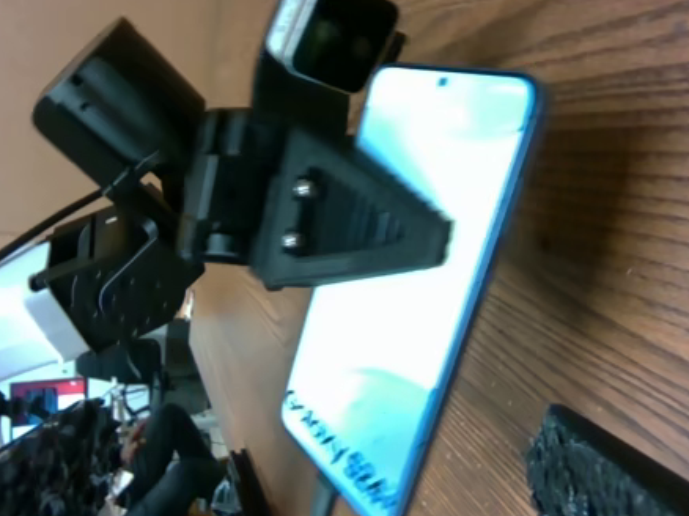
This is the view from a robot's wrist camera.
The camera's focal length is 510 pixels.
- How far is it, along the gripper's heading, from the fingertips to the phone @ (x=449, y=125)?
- 9.2 centimetres.
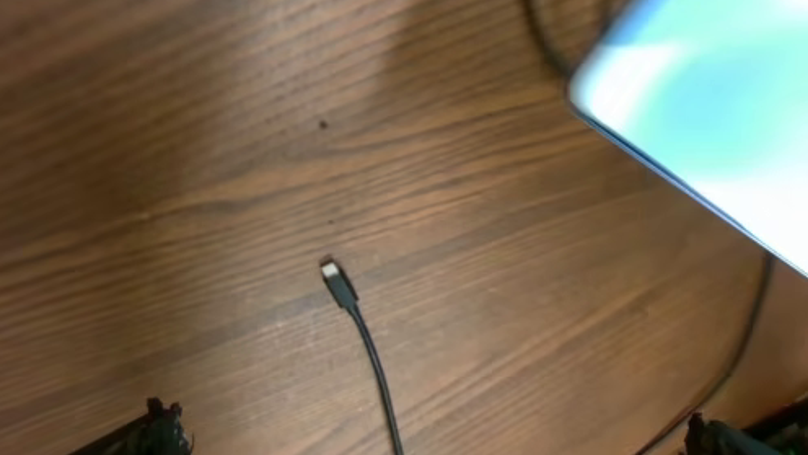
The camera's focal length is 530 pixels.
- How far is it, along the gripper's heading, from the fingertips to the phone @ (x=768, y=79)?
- 6.0 centimetres.
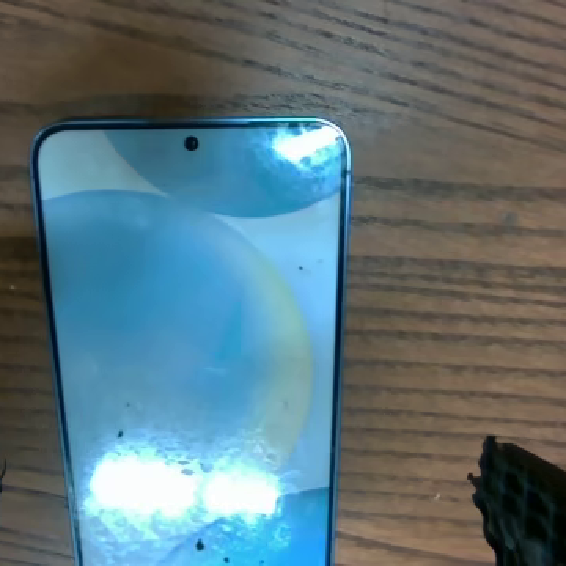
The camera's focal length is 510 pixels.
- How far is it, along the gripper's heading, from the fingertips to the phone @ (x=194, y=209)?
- 4.8 centimetres.
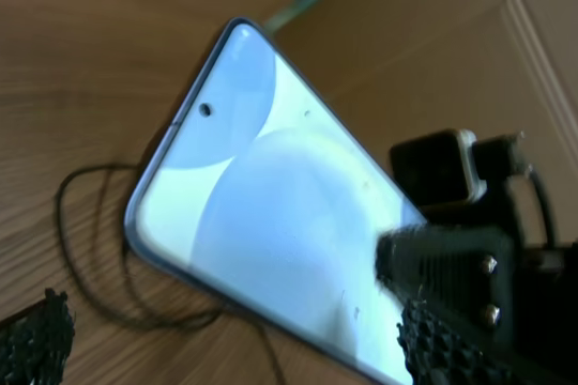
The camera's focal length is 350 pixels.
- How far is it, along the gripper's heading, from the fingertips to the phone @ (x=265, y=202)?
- 1.1 centimetres.
